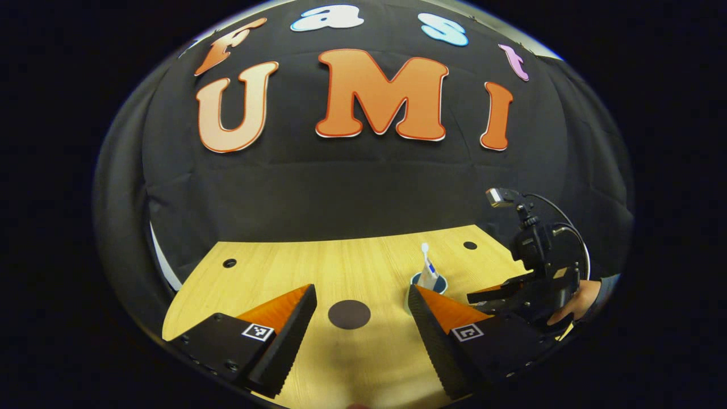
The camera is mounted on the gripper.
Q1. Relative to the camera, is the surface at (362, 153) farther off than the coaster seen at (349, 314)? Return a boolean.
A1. true

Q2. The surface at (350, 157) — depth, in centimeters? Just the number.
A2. 49.2

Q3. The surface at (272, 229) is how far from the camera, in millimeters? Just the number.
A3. 580

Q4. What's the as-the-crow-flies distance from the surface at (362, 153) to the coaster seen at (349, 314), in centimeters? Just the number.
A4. 47.6

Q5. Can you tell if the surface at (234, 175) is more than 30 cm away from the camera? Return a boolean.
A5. true

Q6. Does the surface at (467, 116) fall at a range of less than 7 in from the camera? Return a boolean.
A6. false

